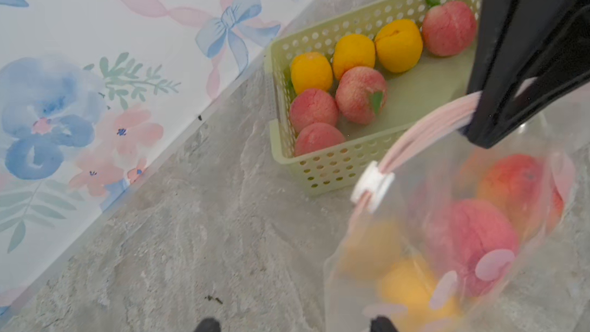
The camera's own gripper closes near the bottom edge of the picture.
How far do the fingertips need to slide left or right to match up with the pink peach seen at (364, 86)? A rough figure will do.
Answer:
Right by 8 centimetres.
How far do the fingertips need to slide left or right to match up with the pale green basket seen at (432, 84)? A rough figure will do.
Answer:
Right by 18 centimetres.
How far does the hand have to reach forward to get level with the pink peach seen at (364, 86)? A rough figure will do.
Answer:
35 centimetres.
From the tips of the fingers, how far forward along the approach axis is the pale green basket seen at (432, 84)? A rough figure will do.
Answer:
39 centimetres.
